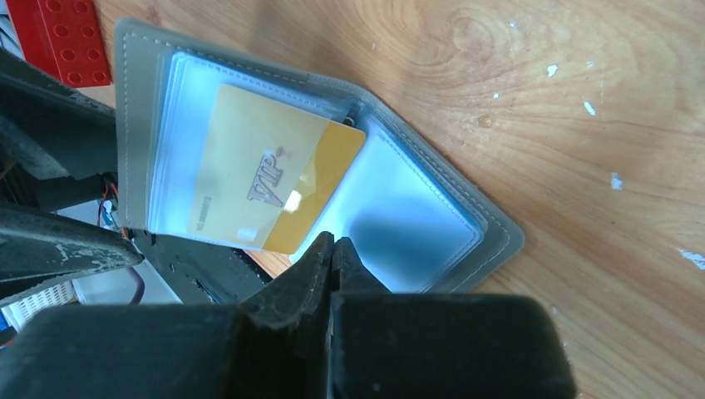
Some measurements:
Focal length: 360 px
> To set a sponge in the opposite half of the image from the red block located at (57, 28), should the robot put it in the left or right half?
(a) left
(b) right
(b) right
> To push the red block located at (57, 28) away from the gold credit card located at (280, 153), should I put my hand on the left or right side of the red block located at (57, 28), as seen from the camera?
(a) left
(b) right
(b) right
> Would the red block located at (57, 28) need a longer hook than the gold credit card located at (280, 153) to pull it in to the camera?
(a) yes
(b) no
(a) yes
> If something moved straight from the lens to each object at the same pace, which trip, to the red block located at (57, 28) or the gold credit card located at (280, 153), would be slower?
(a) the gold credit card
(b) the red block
(b) the red block
